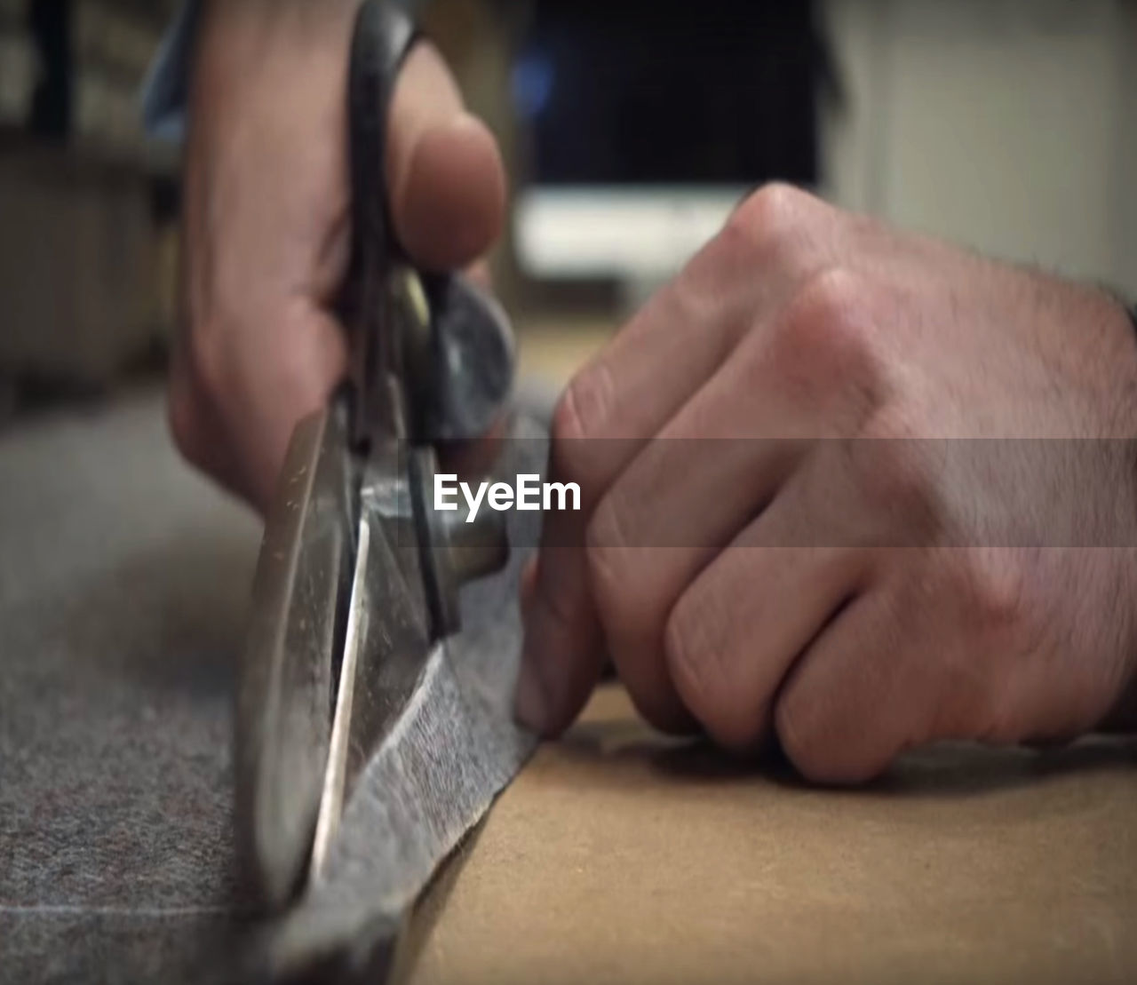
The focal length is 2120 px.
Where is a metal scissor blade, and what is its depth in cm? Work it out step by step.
Location: (293, 657)
Edge pixels: (266, 907), (324, 412)
Span in pixels = √((324 - 266)² + (907 - 412)²) = 498 px
Real span ≈ 11.0 cm
Distance from the camera = focal length · real span / span in pixels = 2120 · 11.0 / 498 = 46.8 cm
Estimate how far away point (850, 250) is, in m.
0.59
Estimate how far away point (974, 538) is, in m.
0.54
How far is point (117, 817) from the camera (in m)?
0.55
